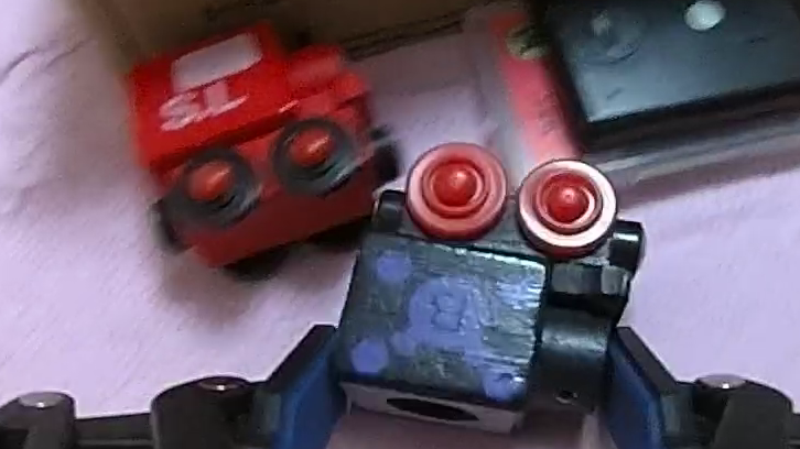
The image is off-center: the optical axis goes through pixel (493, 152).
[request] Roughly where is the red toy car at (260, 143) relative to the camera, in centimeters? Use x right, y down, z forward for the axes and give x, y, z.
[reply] (-4.3, -0.2, 16.2)
